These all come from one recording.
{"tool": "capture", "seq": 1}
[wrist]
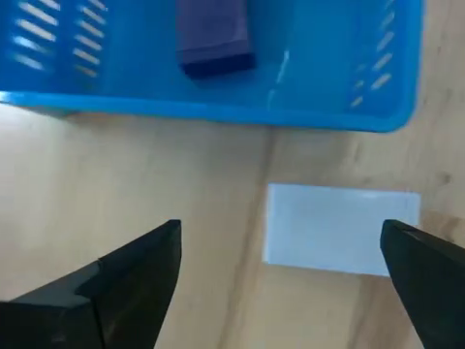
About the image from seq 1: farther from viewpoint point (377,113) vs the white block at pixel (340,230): The white block at pixel (340,230).
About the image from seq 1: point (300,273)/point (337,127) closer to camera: Point (337,127).
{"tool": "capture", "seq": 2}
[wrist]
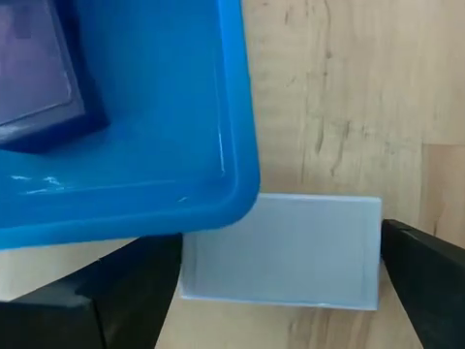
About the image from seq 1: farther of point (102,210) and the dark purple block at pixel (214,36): Point (102,210).
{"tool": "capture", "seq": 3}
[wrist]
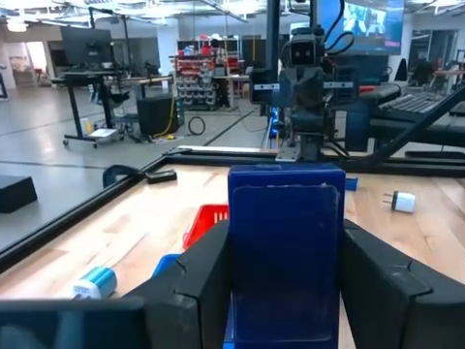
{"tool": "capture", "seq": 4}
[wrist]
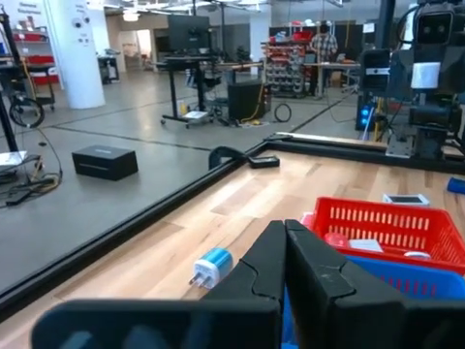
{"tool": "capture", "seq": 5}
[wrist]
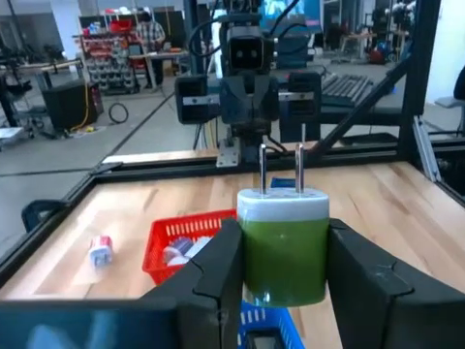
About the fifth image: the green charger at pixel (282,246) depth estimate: 3.5 inches.
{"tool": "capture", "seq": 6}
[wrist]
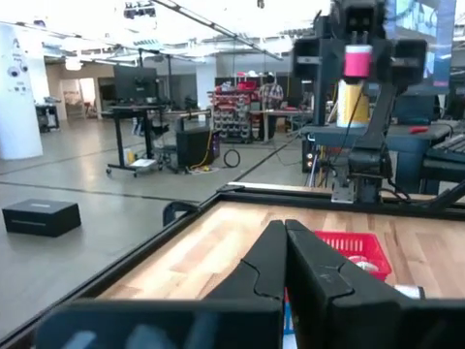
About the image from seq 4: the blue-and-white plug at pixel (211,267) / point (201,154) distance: 120.0 inches.
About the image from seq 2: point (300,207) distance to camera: 3.9 inches.
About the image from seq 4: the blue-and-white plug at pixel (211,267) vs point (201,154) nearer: The blue-and-white plug at pixel (211,267).
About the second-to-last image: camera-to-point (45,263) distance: 19.5 inches.
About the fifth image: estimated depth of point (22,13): 172.3 inches.
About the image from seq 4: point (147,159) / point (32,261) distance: 63.5 inches.
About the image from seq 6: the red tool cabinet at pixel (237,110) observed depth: 212.3 inches.
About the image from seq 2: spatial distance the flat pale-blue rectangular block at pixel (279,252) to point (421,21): 3.7 inches.
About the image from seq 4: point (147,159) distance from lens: 128.8 inches.
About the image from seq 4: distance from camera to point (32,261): 71.2 inches.
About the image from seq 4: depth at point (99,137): 159.0 inches.
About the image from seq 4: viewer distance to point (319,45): 185.2 inches.
